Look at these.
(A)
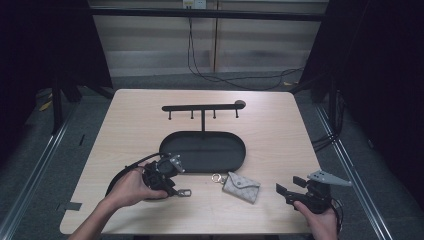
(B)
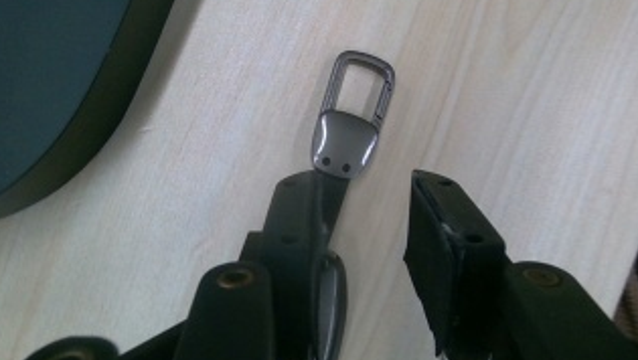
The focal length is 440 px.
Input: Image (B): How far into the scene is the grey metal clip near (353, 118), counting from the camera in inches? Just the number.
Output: 5.7
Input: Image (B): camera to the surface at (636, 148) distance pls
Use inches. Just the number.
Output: 6.2
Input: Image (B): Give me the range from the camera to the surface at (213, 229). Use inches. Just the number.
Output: 5.9
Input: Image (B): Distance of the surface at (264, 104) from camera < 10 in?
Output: yes
